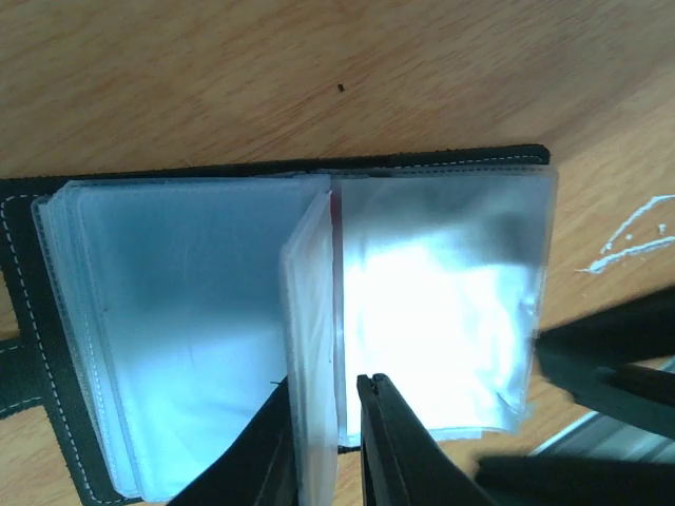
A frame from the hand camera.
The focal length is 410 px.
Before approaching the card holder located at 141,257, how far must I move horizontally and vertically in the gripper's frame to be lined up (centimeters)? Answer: 4.8 centimeters left, 2.6 centimeters up
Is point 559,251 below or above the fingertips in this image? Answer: above
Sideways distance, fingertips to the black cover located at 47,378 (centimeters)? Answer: 8.0 centimeters left
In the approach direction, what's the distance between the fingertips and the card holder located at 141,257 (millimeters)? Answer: 18 millimeters
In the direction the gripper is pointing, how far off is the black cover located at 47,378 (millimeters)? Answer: 14 millimeters
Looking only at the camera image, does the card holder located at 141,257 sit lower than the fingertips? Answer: no
